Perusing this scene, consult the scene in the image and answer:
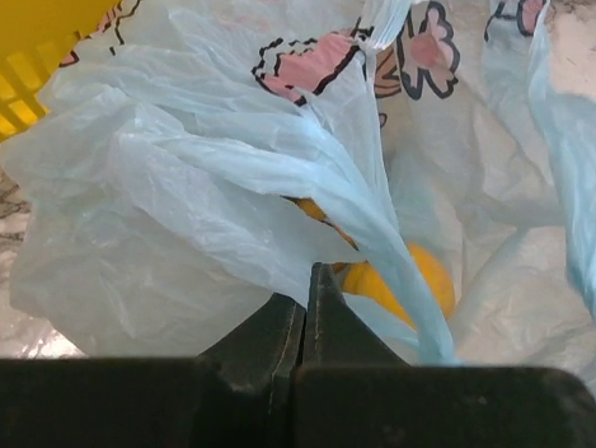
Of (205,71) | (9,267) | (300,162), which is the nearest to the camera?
(300,162)

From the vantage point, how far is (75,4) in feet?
0.798

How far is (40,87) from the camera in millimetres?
296

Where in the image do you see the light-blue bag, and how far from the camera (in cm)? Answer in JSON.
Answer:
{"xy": [179, 192], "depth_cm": 13.0}

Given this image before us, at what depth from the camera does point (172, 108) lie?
14.6cm

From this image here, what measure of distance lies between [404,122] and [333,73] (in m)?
0.115

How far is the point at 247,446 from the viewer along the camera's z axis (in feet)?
0.173

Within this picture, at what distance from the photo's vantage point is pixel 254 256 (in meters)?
0.132

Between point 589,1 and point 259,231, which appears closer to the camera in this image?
point 259,231

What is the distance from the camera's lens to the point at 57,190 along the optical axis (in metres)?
0.166

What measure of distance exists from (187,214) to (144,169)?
1.6cm

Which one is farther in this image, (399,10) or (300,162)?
(399,10)

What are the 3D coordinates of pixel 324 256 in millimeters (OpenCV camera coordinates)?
(8, 9, 142)

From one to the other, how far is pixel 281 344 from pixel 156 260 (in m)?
0.091

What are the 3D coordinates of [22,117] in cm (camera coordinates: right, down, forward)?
(-17.2, -6.7, 32.0)

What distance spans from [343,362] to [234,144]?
70 millimetres

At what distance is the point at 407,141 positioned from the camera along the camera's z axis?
0.251 meters

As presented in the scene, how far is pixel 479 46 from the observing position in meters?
0.214
